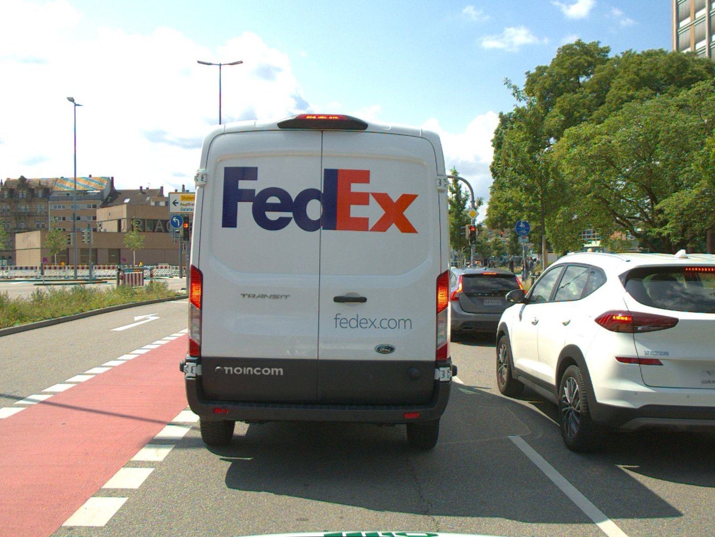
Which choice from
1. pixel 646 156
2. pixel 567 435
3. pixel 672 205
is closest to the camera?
pixel 567 435

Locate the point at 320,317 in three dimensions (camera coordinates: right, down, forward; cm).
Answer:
(-26, 34, 516)

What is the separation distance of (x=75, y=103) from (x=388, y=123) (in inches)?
2018

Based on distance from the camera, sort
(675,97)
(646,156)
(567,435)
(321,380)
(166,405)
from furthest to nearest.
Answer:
(646,156)
(675,97)
(166,405)
(567,435)
(321,380)

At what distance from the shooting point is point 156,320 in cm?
1837

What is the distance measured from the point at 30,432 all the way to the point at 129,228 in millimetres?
76216

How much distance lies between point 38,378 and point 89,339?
4.49 metres

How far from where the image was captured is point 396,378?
510cm

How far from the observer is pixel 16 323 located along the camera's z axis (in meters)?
15.1

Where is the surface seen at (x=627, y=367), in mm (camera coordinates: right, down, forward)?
(2046, 712, 5523)

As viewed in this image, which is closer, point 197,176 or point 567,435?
point 197,176

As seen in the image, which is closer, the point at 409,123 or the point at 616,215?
the point at 409,123

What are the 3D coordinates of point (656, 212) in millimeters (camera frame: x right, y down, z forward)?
(13997, -2502, 34063)

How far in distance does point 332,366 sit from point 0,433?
3311 millimetres

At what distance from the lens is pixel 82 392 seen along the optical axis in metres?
8.34

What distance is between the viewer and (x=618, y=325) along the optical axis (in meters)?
5.68

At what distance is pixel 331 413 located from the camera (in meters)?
4.99

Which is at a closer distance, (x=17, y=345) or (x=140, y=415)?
(x=140, y=415)

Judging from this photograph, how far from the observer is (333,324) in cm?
510

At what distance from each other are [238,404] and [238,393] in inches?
2.9

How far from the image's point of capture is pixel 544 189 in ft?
65.1

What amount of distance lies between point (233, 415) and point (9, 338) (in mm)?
10364

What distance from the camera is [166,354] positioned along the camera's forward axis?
11.8 m
